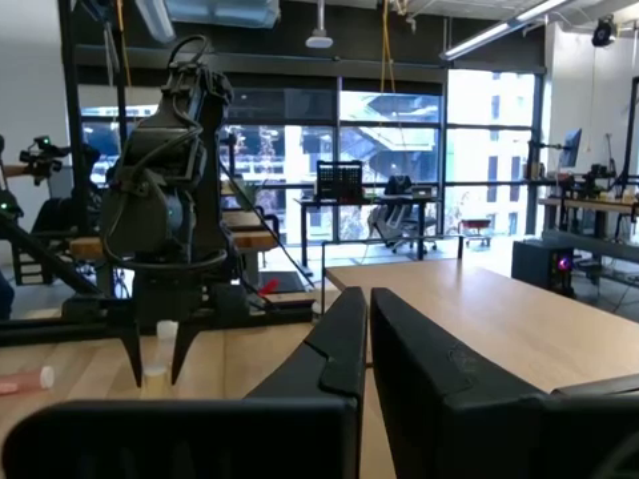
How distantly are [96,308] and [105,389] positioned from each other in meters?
0.175

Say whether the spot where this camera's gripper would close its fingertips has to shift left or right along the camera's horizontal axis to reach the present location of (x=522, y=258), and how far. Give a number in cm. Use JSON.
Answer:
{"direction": "right", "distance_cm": 163.2}

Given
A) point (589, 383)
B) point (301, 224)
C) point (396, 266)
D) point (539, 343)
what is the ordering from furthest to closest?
point (301, 224) > point (396, 266) > point (539, 343) > point (589, 383)

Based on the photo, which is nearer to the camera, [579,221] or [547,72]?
[579,221]

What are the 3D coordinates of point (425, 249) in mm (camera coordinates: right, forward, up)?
(1215, 4916, -113)

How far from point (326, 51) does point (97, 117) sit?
2345mm

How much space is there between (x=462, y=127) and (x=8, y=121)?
437.3 cm

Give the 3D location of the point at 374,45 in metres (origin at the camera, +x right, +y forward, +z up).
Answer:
(0.600, 4.611, 2.088)

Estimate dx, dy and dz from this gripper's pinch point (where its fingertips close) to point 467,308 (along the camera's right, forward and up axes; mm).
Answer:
(123, 285, -46)

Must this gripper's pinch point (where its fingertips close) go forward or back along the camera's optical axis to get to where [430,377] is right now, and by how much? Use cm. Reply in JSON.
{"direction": "back", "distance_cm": 4.4}

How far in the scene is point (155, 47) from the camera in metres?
3.944

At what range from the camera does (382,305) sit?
9.5 centimetres

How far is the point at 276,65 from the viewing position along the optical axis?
451.2cm

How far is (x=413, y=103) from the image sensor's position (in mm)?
4828

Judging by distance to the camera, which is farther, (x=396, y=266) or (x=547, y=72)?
(x=547, y=72)

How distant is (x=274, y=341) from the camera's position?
69.2 centimetres

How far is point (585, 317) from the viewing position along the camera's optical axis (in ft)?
1.190

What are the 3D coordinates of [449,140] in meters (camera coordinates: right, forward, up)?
(1.515, 4.970, 1.155)

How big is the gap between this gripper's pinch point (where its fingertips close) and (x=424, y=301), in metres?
0.325

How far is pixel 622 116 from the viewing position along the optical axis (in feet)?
15.067

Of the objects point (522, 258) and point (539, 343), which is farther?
point (522, 258)

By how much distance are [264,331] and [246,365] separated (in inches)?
5.01

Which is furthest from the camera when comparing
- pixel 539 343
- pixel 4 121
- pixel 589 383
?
pixel 4 121

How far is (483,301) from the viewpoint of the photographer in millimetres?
417

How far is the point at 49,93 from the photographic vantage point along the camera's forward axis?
3.443 metres

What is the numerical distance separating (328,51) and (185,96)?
14.500 feet

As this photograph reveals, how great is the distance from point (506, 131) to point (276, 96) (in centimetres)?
272.2
